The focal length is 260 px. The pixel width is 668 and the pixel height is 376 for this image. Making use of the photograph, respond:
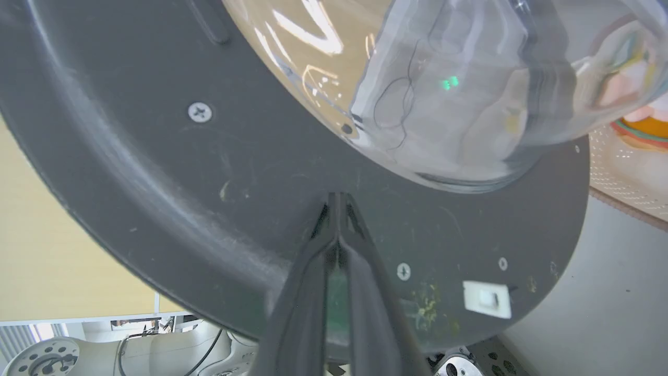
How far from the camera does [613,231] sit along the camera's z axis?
0.399 meters

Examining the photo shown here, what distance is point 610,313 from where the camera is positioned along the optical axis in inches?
15.31

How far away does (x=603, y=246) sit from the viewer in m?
0.409

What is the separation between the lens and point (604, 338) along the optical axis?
0.389 meters

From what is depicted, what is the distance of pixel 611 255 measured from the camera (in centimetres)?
39.9

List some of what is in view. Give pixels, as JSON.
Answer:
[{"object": "glass bowl", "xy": [458, 89]}]
